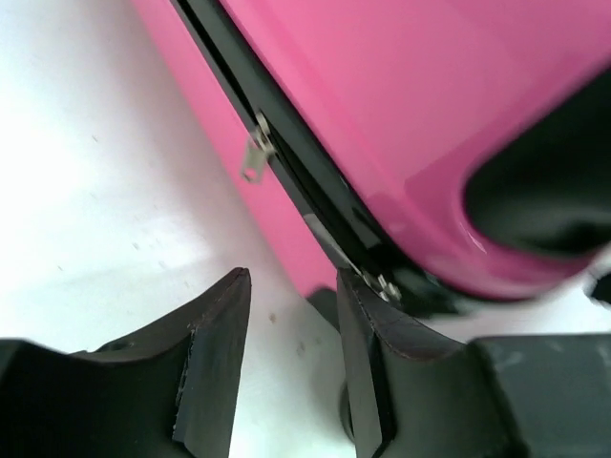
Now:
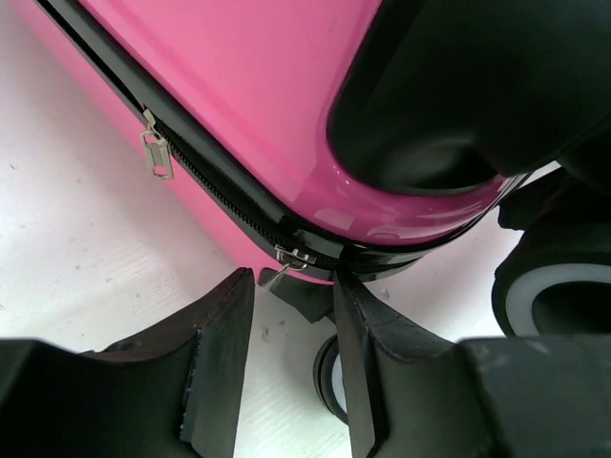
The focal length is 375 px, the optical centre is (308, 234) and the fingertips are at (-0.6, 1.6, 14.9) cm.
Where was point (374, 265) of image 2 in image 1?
[438, 306]
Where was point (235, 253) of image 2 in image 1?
[291, 265]
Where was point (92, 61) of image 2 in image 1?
[209, 55]
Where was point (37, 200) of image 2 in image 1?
[109, 174]
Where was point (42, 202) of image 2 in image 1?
[113, 176]
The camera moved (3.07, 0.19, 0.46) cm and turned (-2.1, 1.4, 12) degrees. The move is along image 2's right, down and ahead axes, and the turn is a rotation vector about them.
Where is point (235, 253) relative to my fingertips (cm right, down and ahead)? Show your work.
Same point in image 1: (291, 265)
Lens distortion: small
Without the rotation = (291, 265) rotated by (2.1, -1.4, -12) degrees = (287, 255)
Disparity in x = 287 − 235 = 52 px
Pixels from centre = 287 − 308 = -21 px
Depth = (focal length × move right − pixels from centre × move ahead) ÷ disparity = (375 × 3.07 − (-21) × 0.46) ÷ 52 = (1151.25 − (-9.66)) ÷ 52 = 1160.91 ÷ 52 = 22.3 cm
Right of the camera = (x − centre x) × depth ÷ focal length = (235 − 308) × 22.3 ÷ 375 = -4.3 cm
Down from the camera = (y − centre y) × depth ÷ focal length = (253 − 234) × 22.3 ÷ 375 = 1.1 cm
From the fingertips = (right, down, depth) − fingertips = (-4.3, 1.1, 22.3) − (-0.6, 1.6, 14.9) = (-3.7, -0.5, 7.4) cm
Would closing now pinch that exact spot? no
